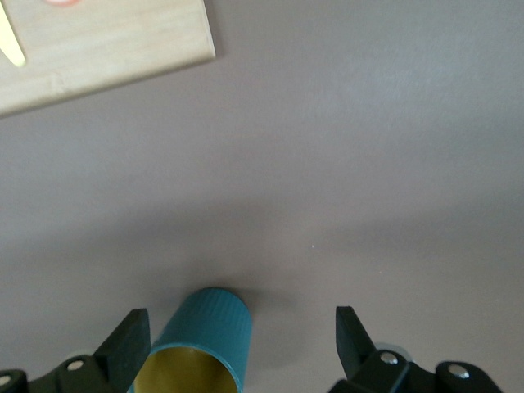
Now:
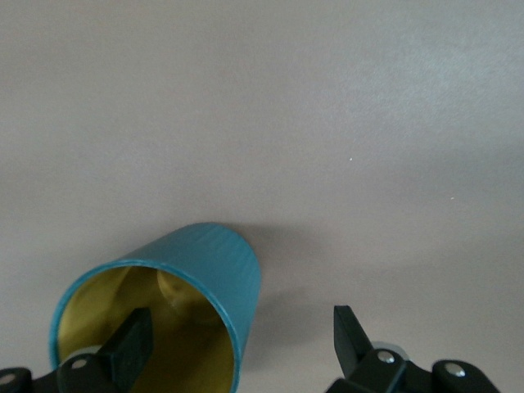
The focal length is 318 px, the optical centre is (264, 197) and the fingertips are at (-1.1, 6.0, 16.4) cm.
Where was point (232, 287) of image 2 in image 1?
[230, 340]
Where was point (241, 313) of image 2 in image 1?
[238, 356]
